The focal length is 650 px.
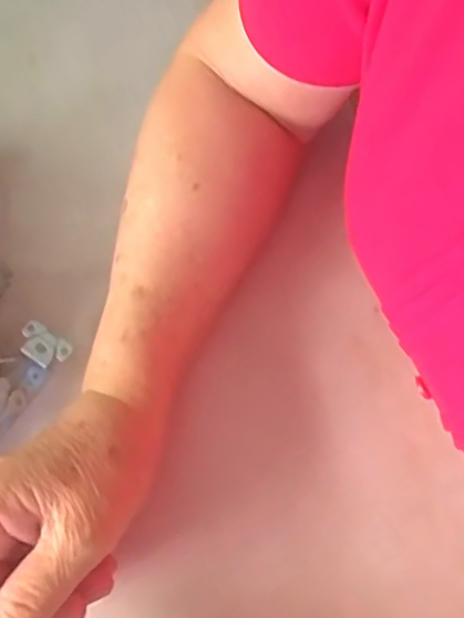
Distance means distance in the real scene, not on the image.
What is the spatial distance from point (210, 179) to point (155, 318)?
0.088 metres

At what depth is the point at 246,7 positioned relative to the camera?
0.343m

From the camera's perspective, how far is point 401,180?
0.926 feet

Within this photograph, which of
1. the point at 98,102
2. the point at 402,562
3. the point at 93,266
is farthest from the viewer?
the point at 98,102

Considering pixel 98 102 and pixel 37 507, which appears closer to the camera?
pixel 37 507

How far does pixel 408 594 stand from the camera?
356 mm

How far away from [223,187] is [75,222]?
4.77 inches

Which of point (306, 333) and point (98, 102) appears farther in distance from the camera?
point (98, 102)

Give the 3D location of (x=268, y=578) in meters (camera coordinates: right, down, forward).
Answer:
(0.020, 0.147, 0.363)

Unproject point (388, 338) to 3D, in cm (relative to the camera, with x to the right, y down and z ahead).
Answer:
(9.7, 1.8, 40.5)

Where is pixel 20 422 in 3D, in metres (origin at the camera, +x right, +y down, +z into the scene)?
(-0.125, 0.067, 0.389)

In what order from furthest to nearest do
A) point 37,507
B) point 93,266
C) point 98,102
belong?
point 98,102
point 93,266
point 37,507

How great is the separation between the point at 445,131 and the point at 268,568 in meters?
0.249

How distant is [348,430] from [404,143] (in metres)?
0.181

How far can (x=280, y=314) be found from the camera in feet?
1.306

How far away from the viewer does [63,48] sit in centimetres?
49.0

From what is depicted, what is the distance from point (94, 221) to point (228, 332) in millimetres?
131

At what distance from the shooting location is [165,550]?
364 mm

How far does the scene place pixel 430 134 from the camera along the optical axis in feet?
0.856

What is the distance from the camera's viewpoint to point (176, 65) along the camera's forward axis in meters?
0.393

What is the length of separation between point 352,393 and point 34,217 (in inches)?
9.39

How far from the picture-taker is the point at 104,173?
45.7 centimetres

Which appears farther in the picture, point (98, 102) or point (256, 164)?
point (98, 102)
